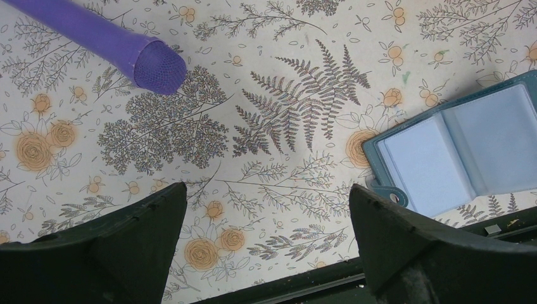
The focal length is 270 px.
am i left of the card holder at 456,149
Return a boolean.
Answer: true
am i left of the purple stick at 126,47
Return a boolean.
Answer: false
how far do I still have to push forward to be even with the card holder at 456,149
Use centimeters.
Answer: 9.3 cm more.
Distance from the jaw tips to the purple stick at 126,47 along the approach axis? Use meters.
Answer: 0.142 m or so.
